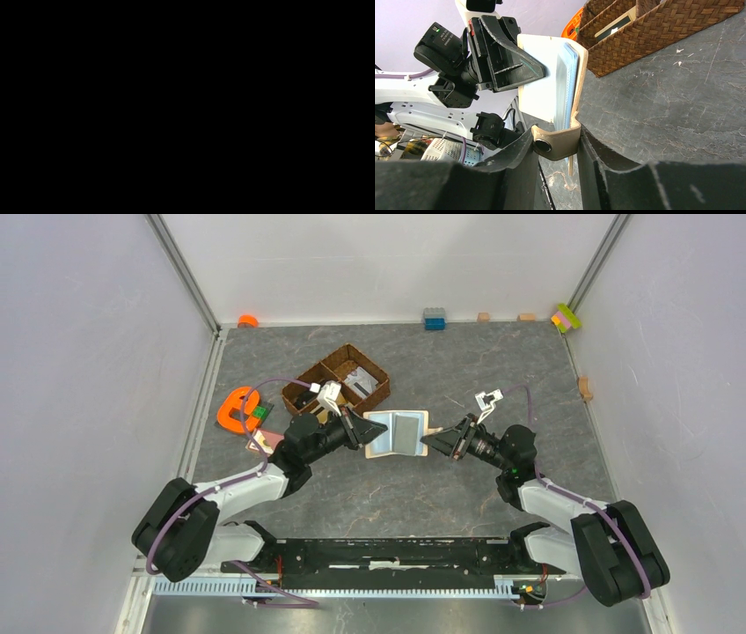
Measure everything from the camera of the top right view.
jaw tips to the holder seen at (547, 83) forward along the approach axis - 0.08 metres
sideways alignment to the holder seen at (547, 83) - Left: 0.01 metres
